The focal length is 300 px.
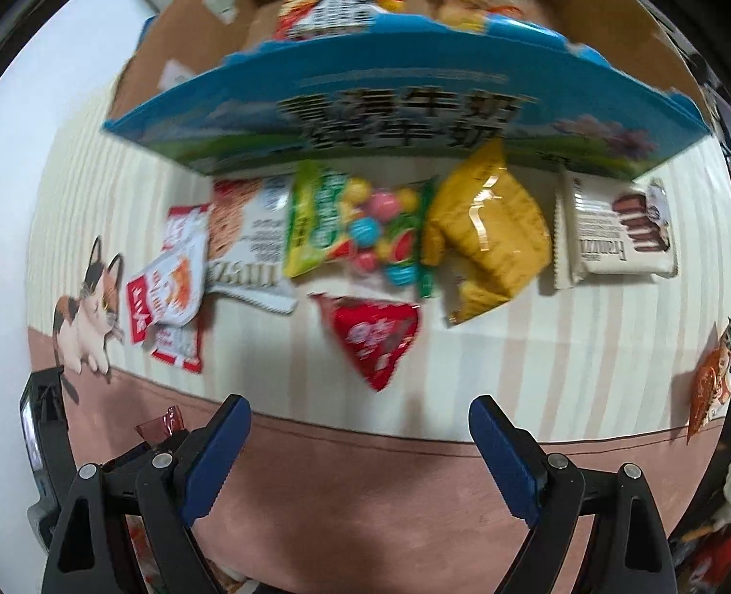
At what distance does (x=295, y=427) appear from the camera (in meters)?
0.201

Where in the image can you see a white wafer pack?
[612, 235]

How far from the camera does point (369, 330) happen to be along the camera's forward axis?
159mm

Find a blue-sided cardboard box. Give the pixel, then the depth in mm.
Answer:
(409, 119), 135 mm

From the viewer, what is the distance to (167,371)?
0.222 meters

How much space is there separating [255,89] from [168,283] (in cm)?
17.2

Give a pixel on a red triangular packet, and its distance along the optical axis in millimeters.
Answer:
(376, 338), 161 millimeters

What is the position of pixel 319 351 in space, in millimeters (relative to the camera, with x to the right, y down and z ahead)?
(-31, 37, 197)

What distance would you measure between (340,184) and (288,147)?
4.9 centimetres

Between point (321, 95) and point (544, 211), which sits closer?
point (321, 95)

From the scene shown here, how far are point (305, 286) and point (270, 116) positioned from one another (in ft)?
0.368

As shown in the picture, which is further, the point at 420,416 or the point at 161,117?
the point at 420,416

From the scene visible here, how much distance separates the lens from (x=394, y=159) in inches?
7.34

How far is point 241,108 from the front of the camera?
11.8 centimetres

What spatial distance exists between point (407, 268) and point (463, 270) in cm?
3.2

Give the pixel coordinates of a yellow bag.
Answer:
[487,235]

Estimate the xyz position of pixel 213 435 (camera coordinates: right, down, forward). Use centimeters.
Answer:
(-4.8, 4.2, 7.6)

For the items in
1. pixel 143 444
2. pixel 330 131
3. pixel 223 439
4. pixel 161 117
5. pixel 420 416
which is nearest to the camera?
pixel 223 439

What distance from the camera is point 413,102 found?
0.117m

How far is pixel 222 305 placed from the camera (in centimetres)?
21.0

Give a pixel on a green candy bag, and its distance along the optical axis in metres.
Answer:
[356,230], 0.164 metres

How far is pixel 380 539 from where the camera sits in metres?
0.191

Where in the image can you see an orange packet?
[713, 375]
